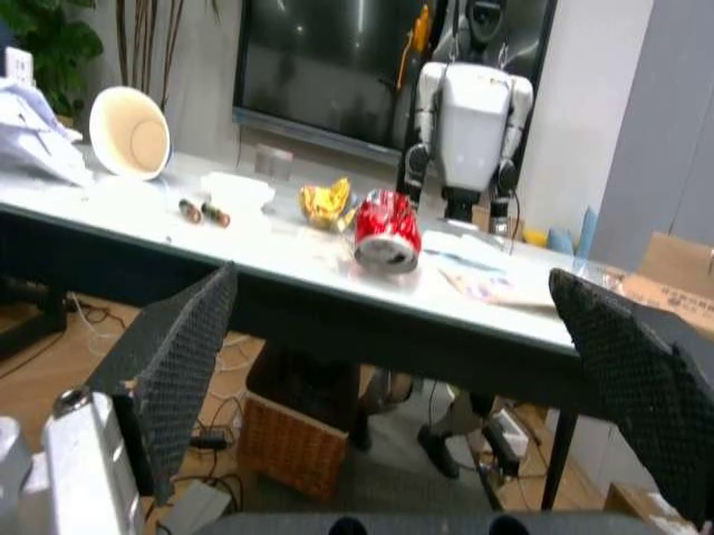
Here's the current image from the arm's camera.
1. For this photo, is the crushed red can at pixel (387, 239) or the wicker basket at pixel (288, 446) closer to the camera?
the crushed red can
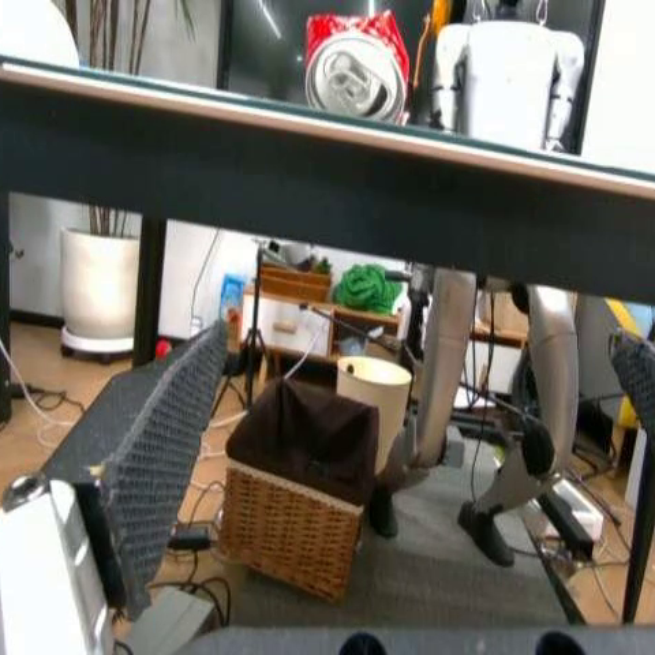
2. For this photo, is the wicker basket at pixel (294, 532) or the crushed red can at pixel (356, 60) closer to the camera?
the crushed red can
